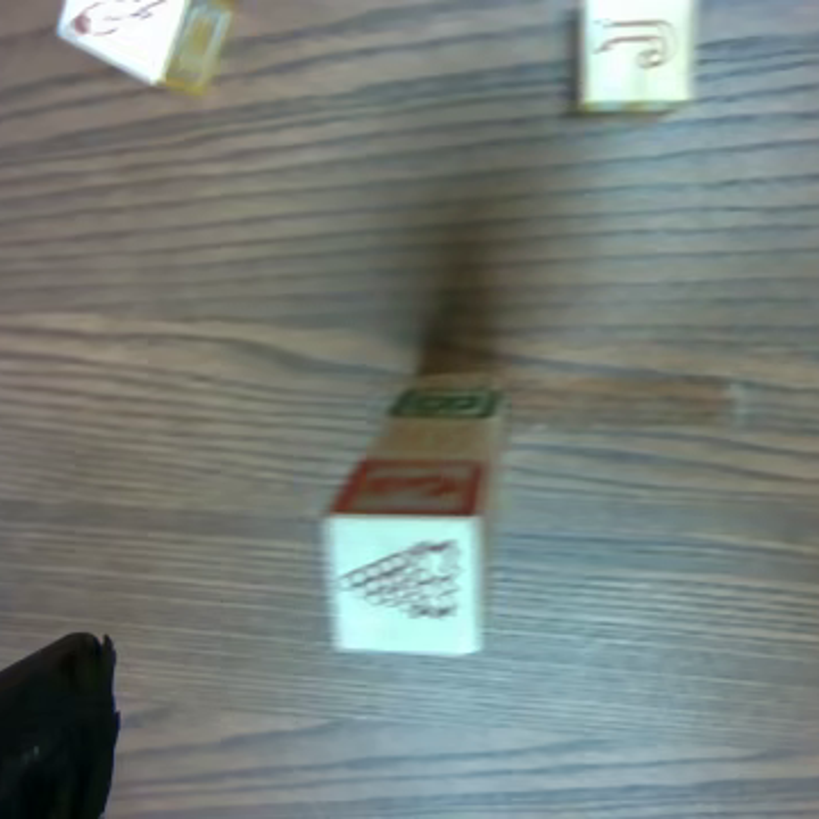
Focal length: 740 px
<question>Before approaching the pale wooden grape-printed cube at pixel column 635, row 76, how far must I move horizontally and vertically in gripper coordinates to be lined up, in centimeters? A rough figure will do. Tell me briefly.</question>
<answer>Move 3 centimeters to the right and 7 centimeters up.</answer>
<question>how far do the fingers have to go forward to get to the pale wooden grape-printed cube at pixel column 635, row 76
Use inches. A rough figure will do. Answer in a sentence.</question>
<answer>Counting only the direction the gripper points, the pale wooden grape-printed cube at pixel column 635, row 76 is ahead of the jaw tips by 6 inches.</answer>
